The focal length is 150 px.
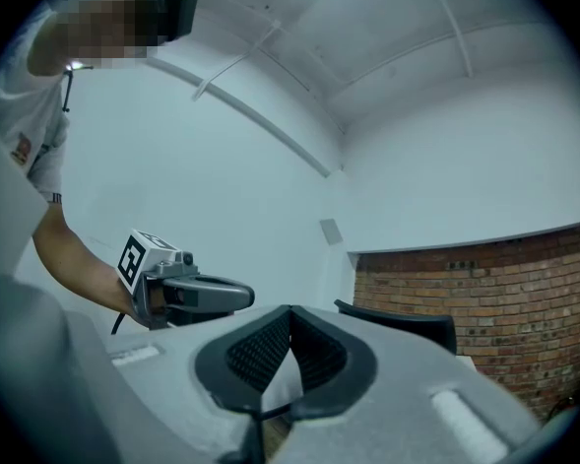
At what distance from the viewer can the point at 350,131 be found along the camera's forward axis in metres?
1.790

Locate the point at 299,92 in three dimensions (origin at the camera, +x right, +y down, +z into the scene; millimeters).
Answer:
(116, -1658, 1365)

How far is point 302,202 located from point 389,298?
41.79 inches

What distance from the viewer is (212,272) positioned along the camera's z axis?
0.749 metres

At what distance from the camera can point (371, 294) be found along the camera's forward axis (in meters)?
1.125

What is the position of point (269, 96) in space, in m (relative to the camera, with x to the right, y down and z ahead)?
(-0.192, -1.250, 1.072)

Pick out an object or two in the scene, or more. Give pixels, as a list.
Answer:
- brick wall (487, 272)

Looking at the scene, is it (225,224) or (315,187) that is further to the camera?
(315,187)

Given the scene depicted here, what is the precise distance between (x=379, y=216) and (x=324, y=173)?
71.3 centimetres

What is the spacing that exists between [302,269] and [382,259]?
2.303 feet

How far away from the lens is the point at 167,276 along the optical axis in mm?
138

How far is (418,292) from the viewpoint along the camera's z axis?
2.768 ft

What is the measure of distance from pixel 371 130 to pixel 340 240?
1.459m

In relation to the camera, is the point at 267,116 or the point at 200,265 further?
the point at 267,116

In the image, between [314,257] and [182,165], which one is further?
[314,257]

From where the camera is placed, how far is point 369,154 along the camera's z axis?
56.37 inches

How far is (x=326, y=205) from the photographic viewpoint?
4.722 ft

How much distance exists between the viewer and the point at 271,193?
41.47 inches
